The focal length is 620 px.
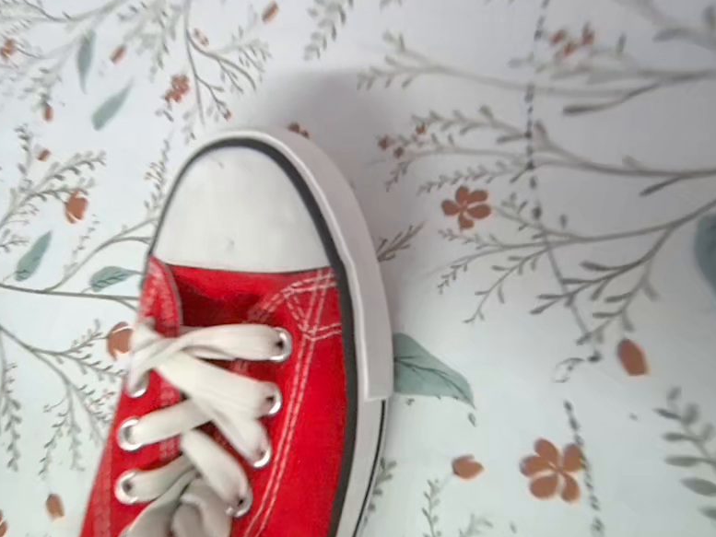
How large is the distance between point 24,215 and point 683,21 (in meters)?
0.285

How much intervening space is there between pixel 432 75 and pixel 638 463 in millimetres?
137

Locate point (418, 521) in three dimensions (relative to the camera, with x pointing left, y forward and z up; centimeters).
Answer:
(-1.7, 20.6, -7.5)

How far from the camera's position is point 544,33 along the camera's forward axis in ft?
0.774

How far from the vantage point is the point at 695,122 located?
0.216 metres

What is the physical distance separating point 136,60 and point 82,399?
6.29 inches

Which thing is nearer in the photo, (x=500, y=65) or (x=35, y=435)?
(x=500, y=65)

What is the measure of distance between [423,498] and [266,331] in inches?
2.83

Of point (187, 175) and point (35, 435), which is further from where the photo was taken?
point (35, 435)

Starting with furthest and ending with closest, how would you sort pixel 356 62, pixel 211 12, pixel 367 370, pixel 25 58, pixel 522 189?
pixel 25 58 > pixel 211 12 > pixel 356 62 > pixel 522 189 > pixel 367 370

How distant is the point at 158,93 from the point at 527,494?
0.220m

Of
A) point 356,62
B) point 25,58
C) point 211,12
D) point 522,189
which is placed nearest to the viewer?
point 522,189

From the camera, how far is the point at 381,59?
0.253 m

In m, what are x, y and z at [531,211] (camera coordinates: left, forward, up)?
(-0.052, 0.222, 0.017)

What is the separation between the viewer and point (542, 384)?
0.207 m

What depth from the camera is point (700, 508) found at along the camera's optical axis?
0.622 ft

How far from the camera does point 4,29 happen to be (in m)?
0.345

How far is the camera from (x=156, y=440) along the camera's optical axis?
0.189 metres

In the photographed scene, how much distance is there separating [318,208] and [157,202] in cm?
10.5

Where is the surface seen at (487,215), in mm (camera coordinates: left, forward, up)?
(-40, 225, 16)

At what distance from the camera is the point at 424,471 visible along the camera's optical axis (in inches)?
8.26

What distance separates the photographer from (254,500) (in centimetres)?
18.7

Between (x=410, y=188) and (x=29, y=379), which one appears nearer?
(x=410, y=188)
